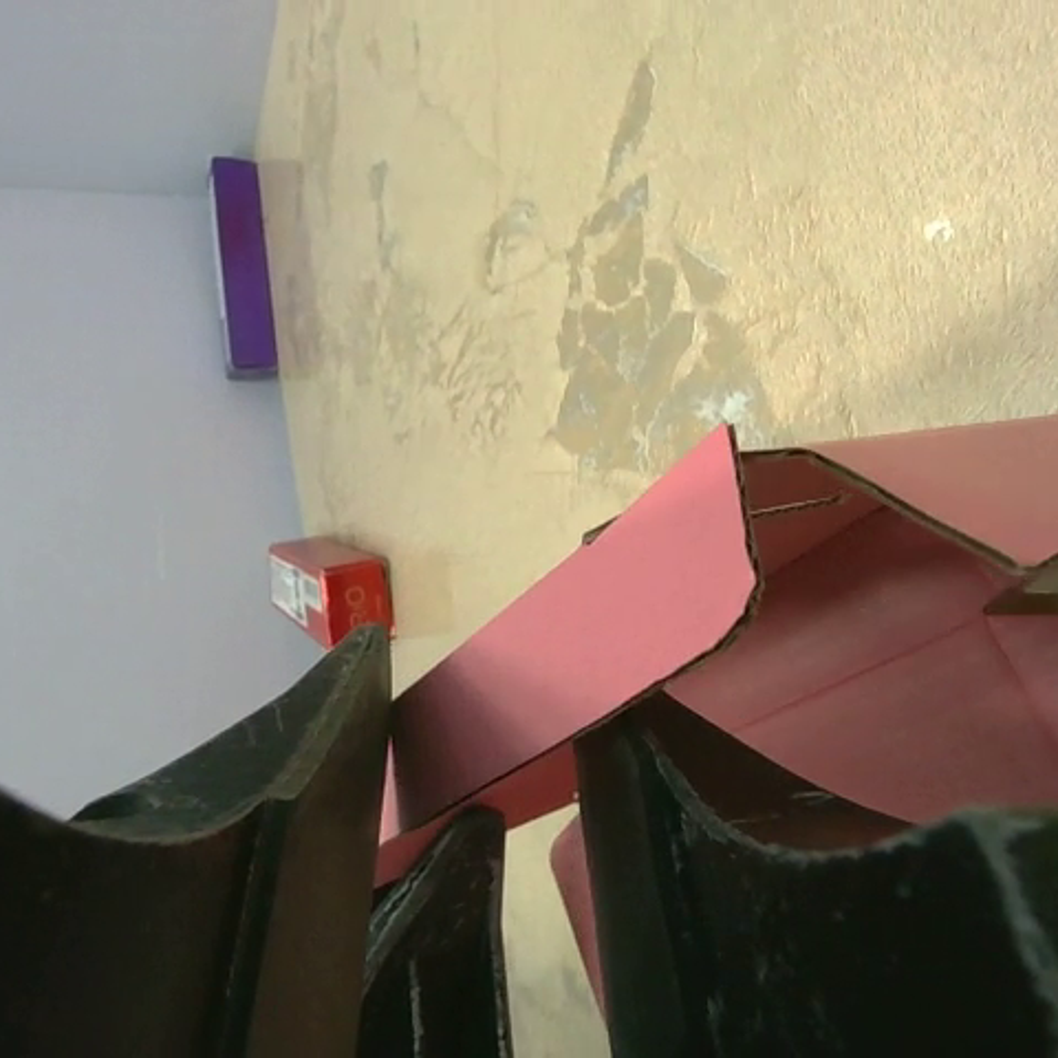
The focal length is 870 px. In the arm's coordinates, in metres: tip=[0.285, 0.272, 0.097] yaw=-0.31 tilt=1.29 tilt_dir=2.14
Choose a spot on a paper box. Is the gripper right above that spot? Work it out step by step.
Paper box: pixel (924, 618)
Spot straight below the gripper: (810, 605)
Gap right in the image ≈ 0.020 m
Gap up in the image ≈ 0.002 m
Image right, in the arm's axes = (cos(yaw), sin(yaw)) = (cos(-0.31), sin(-0.31)) = (0.952, -0.305)
Image up, in the arm's axes = (-sin(yaw), cos(yaw)) = (0.305, 0.952)
Move = gap right * image right + gap up * image up = 0.020 * (0.952, -0.305) + 0.002 * (0.305, 0.952) = (0.020, -0.004) m
Goal = tip + move = (0.285, 0.272) + (0.020, -0.004) = (0.305, 0.268) m
Length of the move = sqrt(0.020^2 + (-0.004)^2) = 0.02040 m
Lined up (within 0.02 m)? 0.02040 >= 0.02, so no
